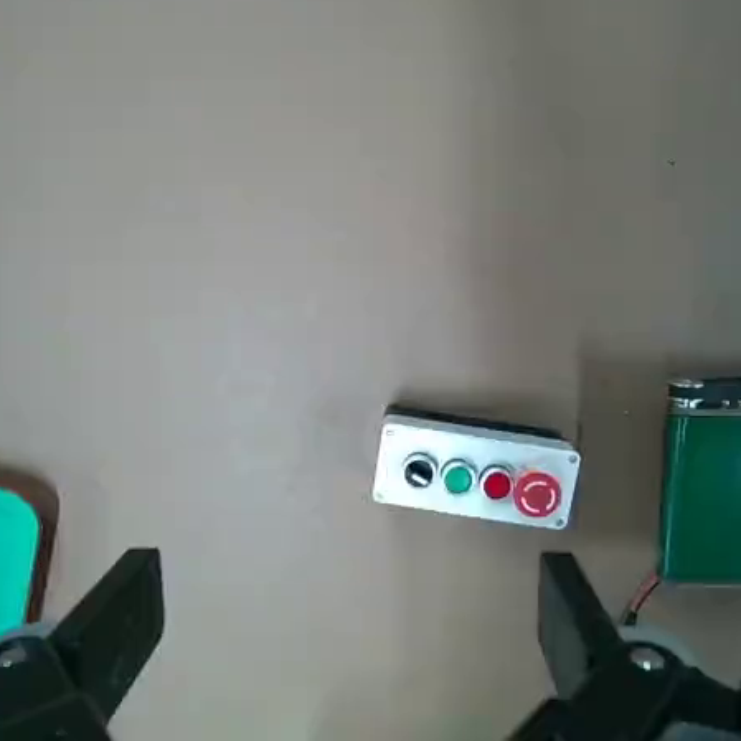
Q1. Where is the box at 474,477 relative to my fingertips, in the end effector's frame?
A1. 7.4cm to the right, then 10.1cm down, then 37.4cm forward

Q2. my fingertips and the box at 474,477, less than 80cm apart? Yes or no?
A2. yes

